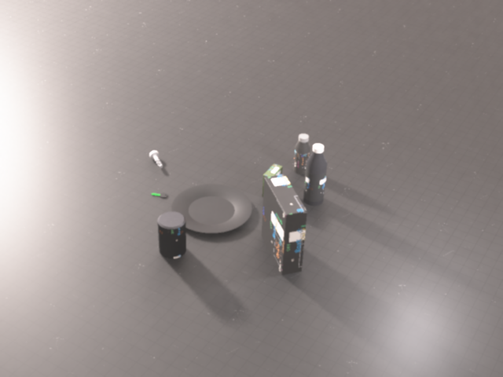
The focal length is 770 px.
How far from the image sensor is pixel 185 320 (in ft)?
6.180

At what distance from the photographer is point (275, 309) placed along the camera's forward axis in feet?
6.311

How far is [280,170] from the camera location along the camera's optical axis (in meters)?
2.289

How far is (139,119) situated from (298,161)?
24.06 inches

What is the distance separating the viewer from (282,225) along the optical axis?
194.8 centimetres

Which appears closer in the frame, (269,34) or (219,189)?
(219,189)

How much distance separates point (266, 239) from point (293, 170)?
0.378 m

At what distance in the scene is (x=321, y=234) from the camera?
216.8 centimetres

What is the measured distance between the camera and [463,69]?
3026 millimetres

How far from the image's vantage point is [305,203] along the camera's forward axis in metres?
2.284

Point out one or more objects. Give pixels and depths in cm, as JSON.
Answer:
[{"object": "bottle", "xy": [315, 177], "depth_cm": 221.4}, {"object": "can", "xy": [172, 235], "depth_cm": 201.2}]

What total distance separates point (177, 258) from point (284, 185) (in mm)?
349

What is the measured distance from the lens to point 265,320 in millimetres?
1892

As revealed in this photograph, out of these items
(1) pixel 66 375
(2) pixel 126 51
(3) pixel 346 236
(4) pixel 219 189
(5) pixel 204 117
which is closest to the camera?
(1) pixel 66 375

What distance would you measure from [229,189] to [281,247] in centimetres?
38.3

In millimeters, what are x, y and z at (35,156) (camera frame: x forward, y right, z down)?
(2440, -686, -101)

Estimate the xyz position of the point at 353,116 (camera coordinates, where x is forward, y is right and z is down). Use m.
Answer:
(2.704, 0.358, -0.253)

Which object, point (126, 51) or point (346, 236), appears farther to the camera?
point (126, 51)
